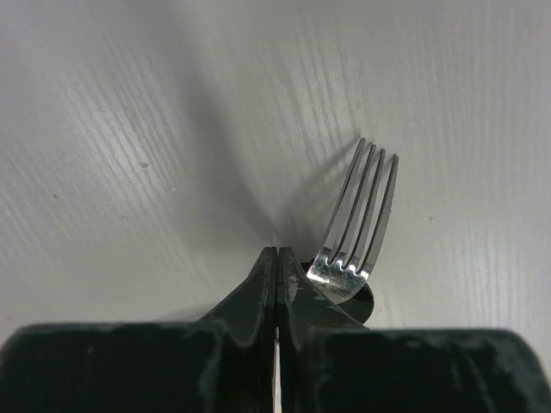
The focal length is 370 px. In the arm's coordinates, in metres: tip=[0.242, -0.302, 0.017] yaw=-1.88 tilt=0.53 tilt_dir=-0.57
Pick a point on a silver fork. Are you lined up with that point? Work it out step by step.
Silver fork: at (336, 279)
Where the gripper would land: (275, 244)
Error right in the image ≈ 0.020 m
Error up in the image ≈ -0.004 m
Image right, in the arm's axes = (cos(yaw), sin(yaw)) = (cos(-1.88), sin(-1.88)) = (-0.304, -0.953)
Image up, in the arm's axes = (-sin(yaw), cos(yaw)) = (0.953, -0.304)
Move = error right × image right + error up × image up = 0.020 × (-0.304, -0.953) + (-0.004) × (0.953, -0.304) = (-0.010, -0.018) m
New position = tip + move = (0.242, -0.302) + (-0.010, -0.018) = (0.232, -0.320) m
Length of the move = √((-0.010)² + (-0.018)²) = 0.021 m
Lined up (within 0.02 m)? 0.021 ≥ 0.02, so no
